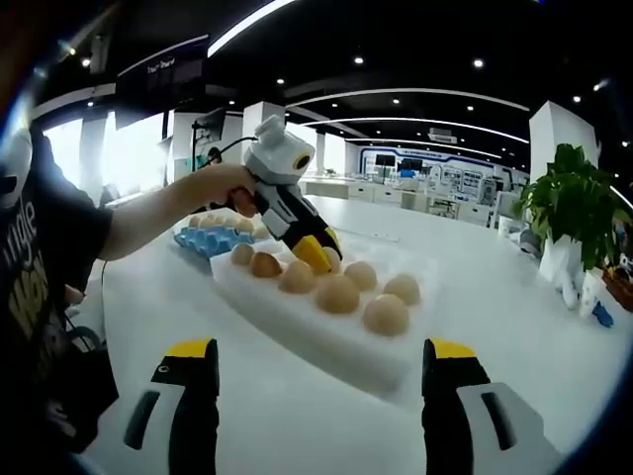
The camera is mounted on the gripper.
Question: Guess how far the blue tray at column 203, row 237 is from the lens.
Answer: The estimated depth of the blue tray at column 203, row 237 from the camera is 382 millimeters.

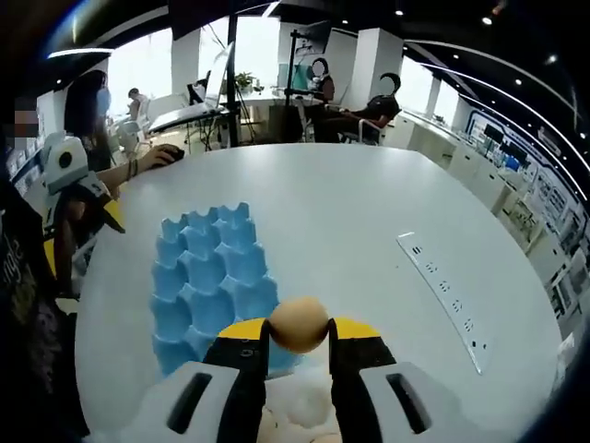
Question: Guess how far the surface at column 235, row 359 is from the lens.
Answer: The estimated depth of the surface at column 235, row 359 from the camera is 63 millimeters.

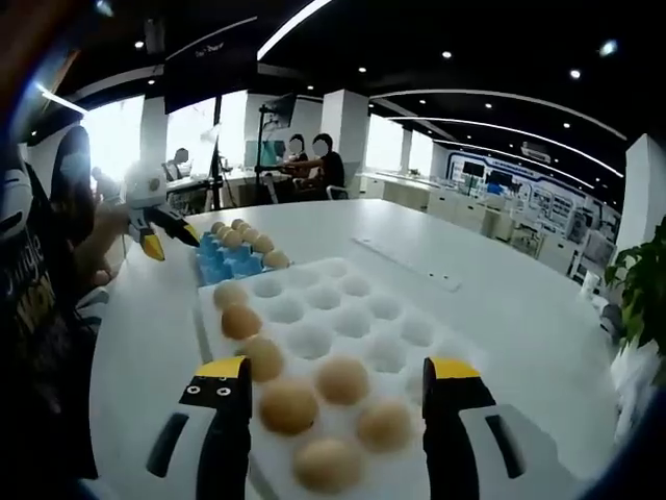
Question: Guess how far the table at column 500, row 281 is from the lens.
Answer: The estimated depth of the table at column 500, row 281 from the camera is 422 millimeters.

